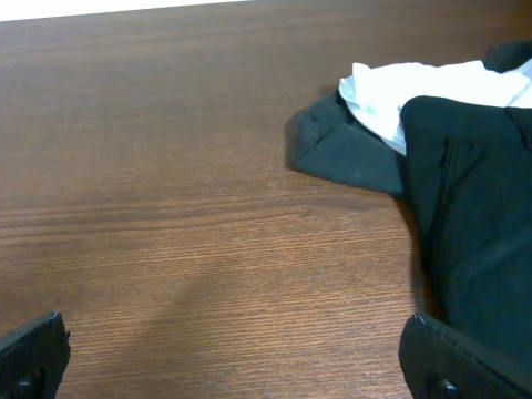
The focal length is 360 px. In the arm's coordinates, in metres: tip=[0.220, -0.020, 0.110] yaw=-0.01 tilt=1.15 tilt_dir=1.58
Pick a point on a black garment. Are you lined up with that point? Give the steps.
Black garment: at (515, 211)
Spot straight below the gripper: below the image
Gap right in the image ≈ 0.184 m
Gap up in the image ≈ 0.117 m
Image right, in the arm's axes = (cos(yaw), sin(yaw)) = (cos(-0.01), sin(-0.01)) = (1.000, -0.010)
Image up, in the arm's axes = (-sin(yaw), cos(yaw)) = (0.010, 1.000)
Move = gap right × image right + gap up × image up = 0.184 × (1.000, -0.010) + 0.117 × (0.010, 1.000) = (0.185, 0.115) m
New position = tip + move = (0.220, -0.020) + (0.185, 0.115) = (0.405, 0.095) m
Length of the move = √(0.185² + 0.115²) = 0.218 m
Lined up (within 0.02 m)? 0.218 ≥ 0.02, so no
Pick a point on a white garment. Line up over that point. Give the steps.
White garment: at (413, 90)
Spot straight below the gripper: below the image
Gap right in the image ≈ 0.164 m
Gap up in the image ≈ 0.267 m
Image right, in the arm's axes = (cos(yaw), sin(yaw)) = (cos(-0.01), sin(-0.01)) = (1.000, -0.010)
Image up, in the arm's axes = (-sin(yaw), cos(yaw)) = (0.010, 1.000)
Move = gap right × image right + gap up × image up = 0.164 × (1.000, -0.010) + 0.267 × (0.010, 1.000) = (0.167, 0.265) m
New position = tip + move = (0.220, -0.020) + (0.167, 0.265) = (0.387, 0.245) m
Length of the move = √(0.167² + 0.265²) = 0.313 m
Lined up already (within 0.02 m)? 0.313 ≥ 0.02, so no
